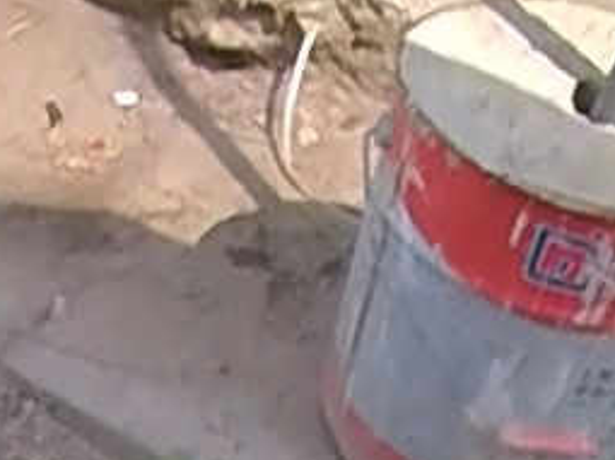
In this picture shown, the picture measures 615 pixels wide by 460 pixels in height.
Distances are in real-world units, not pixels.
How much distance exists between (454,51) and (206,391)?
38.7 cm

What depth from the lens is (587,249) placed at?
0.958m

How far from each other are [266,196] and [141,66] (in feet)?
0.971

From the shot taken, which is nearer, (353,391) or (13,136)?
(353,391)

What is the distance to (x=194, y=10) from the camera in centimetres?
169.0

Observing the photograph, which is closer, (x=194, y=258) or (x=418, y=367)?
(x=418, y=367)

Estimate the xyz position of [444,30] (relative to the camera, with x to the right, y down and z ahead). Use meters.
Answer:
(0.103, -0.151, 1.081)

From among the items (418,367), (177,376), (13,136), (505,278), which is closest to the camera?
(505,278)

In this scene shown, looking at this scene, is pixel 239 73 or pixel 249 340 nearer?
pixel 249 340

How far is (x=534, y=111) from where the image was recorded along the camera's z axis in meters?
1.003

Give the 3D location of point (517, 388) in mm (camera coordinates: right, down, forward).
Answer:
(149, 114, 1037)

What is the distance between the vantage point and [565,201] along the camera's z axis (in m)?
0.944

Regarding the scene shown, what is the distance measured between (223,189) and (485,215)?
0.597 meters

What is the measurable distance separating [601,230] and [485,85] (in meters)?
0.139

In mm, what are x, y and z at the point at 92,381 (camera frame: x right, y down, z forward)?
(-196, 139, 1280)

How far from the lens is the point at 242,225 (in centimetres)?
147.1

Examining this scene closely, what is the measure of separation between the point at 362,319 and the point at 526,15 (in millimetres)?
272

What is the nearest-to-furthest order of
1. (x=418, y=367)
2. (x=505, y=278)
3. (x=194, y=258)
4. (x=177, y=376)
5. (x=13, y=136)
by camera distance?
(x=505, y=278)
(x=418, y=367)
(x=177, y=376)
(x=194, y=258)
(x=13, y=136)

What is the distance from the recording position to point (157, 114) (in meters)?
1.635

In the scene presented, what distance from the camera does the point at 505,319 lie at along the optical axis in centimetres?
100.5

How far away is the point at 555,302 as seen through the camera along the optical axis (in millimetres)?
984

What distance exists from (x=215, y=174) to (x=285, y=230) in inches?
4.53

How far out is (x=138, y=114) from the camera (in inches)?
64.19
